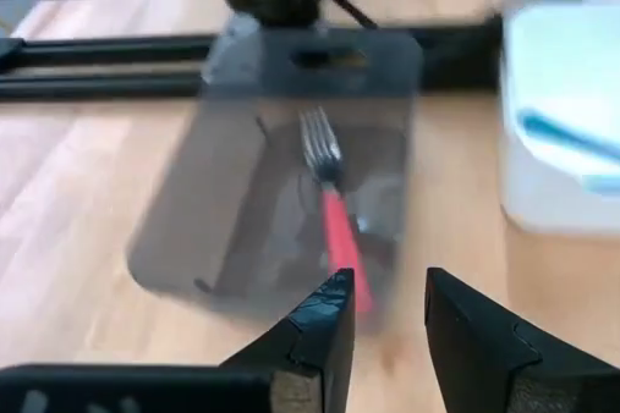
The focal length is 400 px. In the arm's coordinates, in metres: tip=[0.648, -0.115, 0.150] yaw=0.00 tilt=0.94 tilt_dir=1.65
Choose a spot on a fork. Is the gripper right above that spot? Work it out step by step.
Fork: at (318, 138)
Going straight down, the gripper lands at: (396, 390)
Offset right in the picture ≈ -0.048 m
Offset up in the picture ≈ 0.181 m
Picture right, in the arm's axes = (cos(yaw), sin(yaw)) = (cos(0.00), sin(0.00)) = (1.000, 0.000)
Picture up, in the arm's axes = (-sin(yaw), cos(yaw)) = (0.000, 1.000)
Move = offset right × picture right + offset up × picture up = -0.048 × (1.000, 0.000) + 0.181 × (0.000, 1.000) = (-0.048, 0.181) m
New position = tip + move = (0.648, -0.115) + (-0.048, 0.181) = (0.600, 0.066) m
Distance to move = √((-0.048)² + 0.181²) = 0.187 m
Lined up (within 0.02 m)? 0.187 ≥ 0.02, so no
